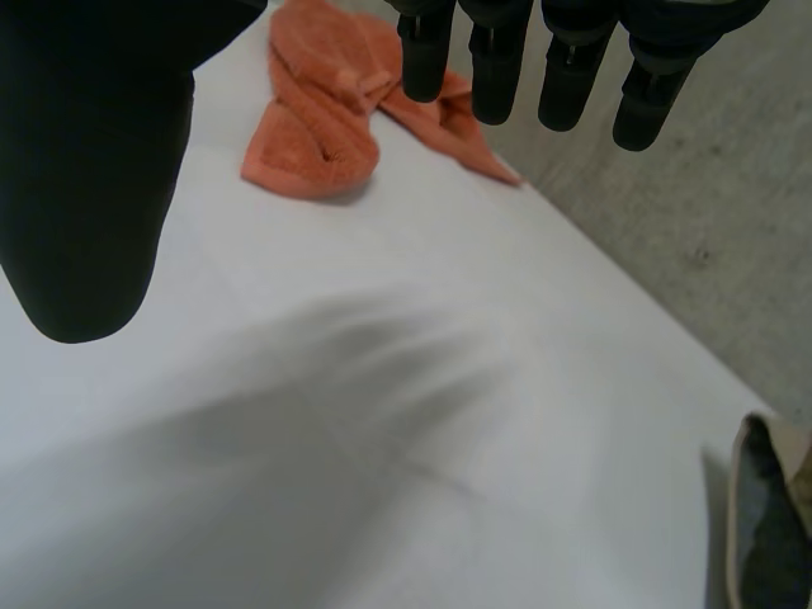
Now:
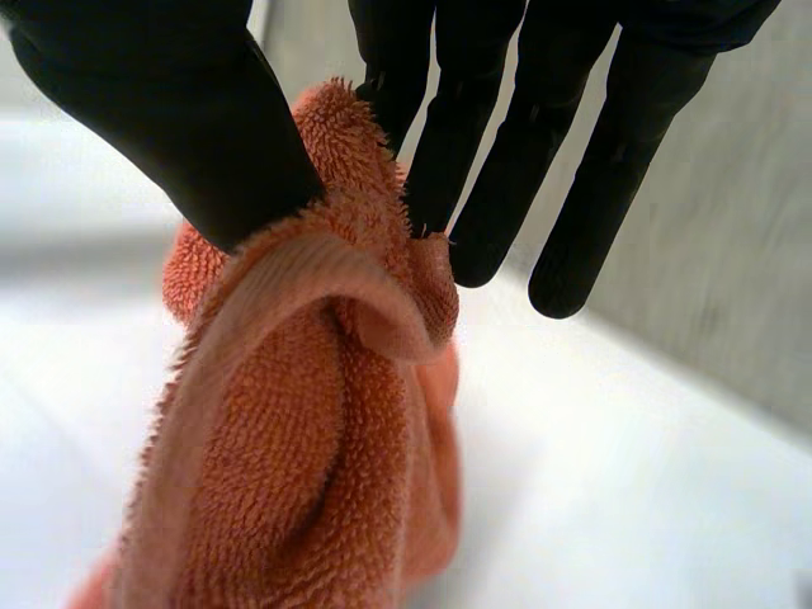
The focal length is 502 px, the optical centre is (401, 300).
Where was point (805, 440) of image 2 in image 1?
[750, 389]
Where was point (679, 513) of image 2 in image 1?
[620, 372]
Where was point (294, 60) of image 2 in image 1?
out of view
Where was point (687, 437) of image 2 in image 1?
[646, 339]
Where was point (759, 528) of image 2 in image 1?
[685, 411]
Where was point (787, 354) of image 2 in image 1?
[760, 306]
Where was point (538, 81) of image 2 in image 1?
moved
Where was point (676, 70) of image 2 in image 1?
on the gripper
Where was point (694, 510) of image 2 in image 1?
[634, 377]
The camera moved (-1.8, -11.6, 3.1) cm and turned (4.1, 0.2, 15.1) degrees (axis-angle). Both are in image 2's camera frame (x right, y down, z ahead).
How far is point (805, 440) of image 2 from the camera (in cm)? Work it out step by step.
Match in image 1: (750, 389)
Lens distortion: small
Without the rotation = (750, 389) rotated by (-4.1, -0.2, -15.1) degrees = (766, 331)
Shift in y = 331 − 440 = -109 px
Pixels from centre = 331 − 300 = 31 px
Depth = (focal length × move down − pixels from centre × move ahead) ÷ shift = (502 × (-11.6) − 31 × 3.1) ÷ (-109) = (-5823.2 − 96.1) ÷ (-109) = -5919.3 ÷ (-109) = 54.3 cm
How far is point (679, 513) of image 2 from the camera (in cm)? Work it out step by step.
Match in image 1: (620, 372)
Lens distortion: small
Without the rotation = (620, 372) rotated by (-4.1, -0.2, -15.1) degrees = (636, 348)
Shift in y = 348 − 513 = -165 px
Pixels from centre = 348 − 300 = 48 px
Depth = (focal length × move down − pixels from centre × move ahead) ÷ shift = (502 × (-11.6) − 48 × 3.1) ÷ (-165) = (-5823.2 − 148.8) ÷ (-165) = -5972 ÷ (-165) = 36.2 cm
